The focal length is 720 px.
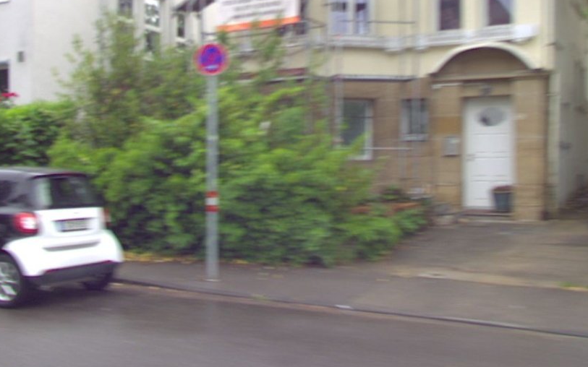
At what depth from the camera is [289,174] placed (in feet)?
33.1

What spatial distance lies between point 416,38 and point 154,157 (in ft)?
23.6

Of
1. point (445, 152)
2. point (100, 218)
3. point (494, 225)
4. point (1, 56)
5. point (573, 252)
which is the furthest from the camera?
point (1, 56)

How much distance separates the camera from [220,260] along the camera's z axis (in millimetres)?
10299

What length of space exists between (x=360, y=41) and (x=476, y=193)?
3.94 metres

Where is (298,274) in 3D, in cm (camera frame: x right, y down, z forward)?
(5, 118, 967)

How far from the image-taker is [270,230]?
1030 centimetres

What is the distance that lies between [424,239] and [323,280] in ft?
12.5

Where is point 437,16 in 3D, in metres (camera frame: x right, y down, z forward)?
(3.07, -3.49, 15.85)

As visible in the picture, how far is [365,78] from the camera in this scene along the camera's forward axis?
1455 centimetres

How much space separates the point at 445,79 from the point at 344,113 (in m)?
2.20

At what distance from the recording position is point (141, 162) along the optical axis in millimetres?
10722

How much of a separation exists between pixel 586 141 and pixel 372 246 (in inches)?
457

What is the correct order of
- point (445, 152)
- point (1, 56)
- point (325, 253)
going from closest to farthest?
1. point (325, 253)
2. point (445, 152)
3. point (1, 56)

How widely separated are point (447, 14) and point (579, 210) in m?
4.83

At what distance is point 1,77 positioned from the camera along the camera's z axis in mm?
21288

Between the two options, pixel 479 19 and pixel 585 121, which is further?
pixel 585 121

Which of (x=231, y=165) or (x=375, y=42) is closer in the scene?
(x=231, y=165)

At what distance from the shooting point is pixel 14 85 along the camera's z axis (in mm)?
18871

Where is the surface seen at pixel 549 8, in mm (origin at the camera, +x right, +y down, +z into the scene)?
(4945, -3338, 14565)

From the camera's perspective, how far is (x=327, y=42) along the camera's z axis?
594 inches

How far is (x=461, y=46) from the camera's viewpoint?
14.7 m

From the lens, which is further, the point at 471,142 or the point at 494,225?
the point at 471,142
